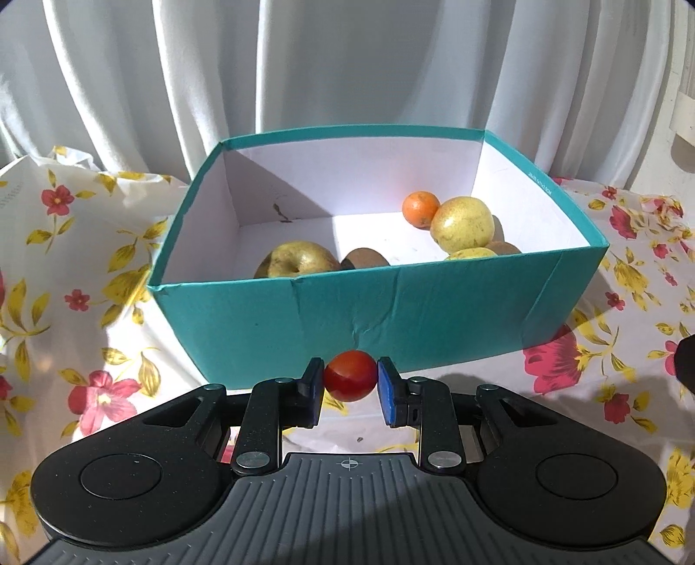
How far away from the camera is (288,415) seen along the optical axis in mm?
97

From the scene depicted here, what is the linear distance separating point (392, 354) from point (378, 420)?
4.7 cm

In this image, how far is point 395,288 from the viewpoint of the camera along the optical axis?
15.8 centimetres

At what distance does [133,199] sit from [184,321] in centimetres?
26.0

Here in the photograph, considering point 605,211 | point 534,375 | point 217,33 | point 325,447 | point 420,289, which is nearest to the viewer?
point 420,289

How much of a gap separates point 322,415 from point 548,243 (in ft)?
0.749

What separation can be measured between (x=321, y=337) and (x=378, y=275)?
0.054m

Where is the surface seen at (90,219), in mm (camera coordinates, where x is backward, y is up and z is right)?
(-281, 78, -295)

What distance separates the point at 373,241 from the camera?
1.091ft

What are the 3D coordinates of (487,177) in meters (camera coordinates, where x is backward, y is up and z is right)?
(-0.322, 0.122, 0.154)

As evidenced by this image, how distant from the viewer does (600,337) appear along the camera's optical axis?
241mm

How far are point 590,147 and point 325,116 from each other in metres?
0.512

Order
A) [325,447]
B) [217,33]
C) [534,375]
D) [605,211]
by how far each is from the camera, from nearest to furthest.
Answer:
[325,447] → [534,375] → [217,33] → [605,211]

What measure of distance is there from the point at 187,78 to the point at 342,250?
0.913ft

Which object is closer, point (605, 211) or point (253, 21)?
point (253, 21)

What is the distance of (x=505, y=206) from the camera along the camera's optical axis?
300 mm

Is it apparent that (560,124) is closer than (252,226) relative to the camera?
No

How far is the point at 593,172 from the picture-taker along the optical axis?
0.505m

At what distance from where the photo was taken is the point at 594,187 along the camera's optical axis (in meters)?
0.444

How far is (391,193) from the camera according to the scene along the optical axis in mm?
349

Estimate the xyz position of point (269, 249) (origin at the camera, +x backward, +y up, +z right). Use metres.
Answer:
(-0.327, 0.040, -0.081)

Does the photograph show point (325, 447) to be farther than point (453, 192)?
No

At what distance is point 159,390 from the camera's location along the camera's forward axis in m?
0.214
